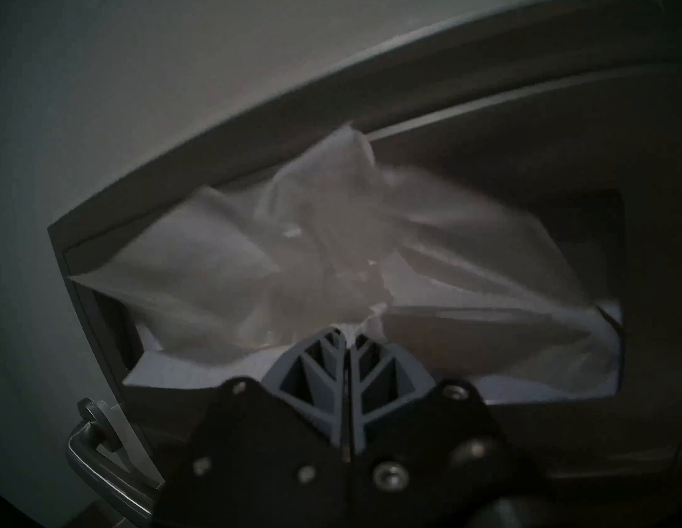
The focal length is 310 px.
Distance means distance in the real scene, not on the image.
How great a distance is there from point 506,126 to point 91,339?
0.343 m

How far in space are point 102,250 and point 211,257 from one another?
120mm

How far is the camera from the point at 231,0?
0.110 metres

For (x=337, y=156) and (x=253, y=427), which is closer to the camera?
(x=253, y=427)

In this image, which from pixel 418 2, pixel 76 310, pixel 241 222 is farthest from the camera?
pixel 76 310

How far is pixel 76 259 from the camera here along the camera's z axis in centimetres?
21.7

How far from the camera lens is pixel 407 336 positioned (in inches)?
4.74

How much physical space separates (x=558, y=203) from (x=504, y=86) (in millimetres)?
40

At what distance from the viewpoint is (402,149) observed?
97 mm

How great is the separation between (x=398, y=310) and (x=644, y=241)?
85mm

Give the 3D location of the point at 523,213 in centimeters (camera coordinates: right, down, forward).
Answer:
(5.8, -1.6, 9.2)

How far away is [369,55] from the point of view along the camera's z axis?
0.307 ft

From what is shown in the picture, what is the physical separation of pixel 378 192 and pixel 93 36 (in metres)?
0.218

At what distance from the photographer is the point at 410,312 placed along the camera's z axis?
0.115m

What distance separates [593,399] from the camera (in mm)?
97

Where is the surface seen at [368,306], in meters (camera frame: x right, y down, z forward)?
(0.011, 0.017, 0.118)

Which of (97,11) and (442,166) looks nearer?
(442,166)

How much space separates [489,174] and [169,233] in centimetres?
14.7

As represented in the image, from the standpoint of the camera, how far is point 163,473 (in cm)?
28.4

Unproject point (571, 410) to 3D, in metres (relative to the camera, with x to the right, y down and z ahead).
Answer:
(0.088, 0.057, 0.102)

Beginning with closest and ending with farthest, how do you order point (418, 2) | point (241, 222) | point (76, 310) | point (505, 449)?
point (505, 449)
point (418, 2)
point (241, 222)
point (76, 310)

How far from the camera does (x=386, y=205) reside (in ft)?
0.350
